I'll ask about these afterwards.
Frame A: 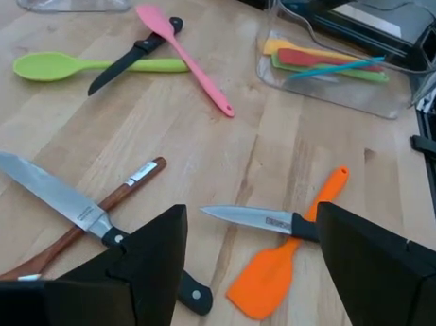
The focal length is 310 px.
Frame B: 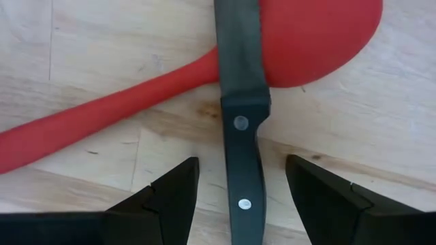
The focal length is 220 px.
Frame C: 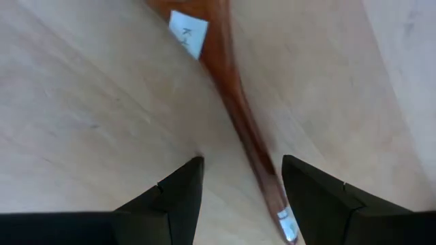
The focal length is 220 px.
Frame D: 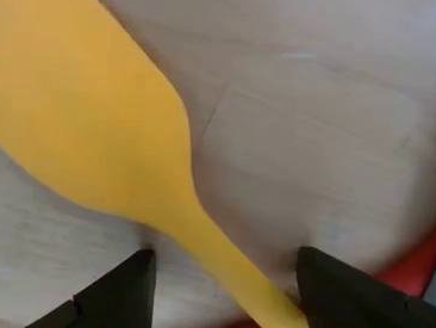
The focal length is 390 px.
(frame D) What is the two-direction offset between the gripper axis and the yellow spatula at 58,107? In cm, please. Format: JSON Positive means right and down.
{"right_cm": -3.7, "down_cm": -4.5}
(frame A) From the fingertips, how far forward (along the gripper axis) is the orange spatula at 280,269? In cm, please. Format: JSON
{"estimate_cm": 11.8}
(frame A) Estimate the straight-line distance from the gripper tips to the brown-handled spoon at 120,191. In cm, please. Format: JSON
{"estimate_cm": 18.4}
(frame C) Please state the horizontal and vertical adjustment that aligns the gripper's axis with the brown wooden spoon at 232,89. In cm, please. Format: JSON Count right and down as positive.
{"right_cm": -0.5, "down_cm": -3.8}
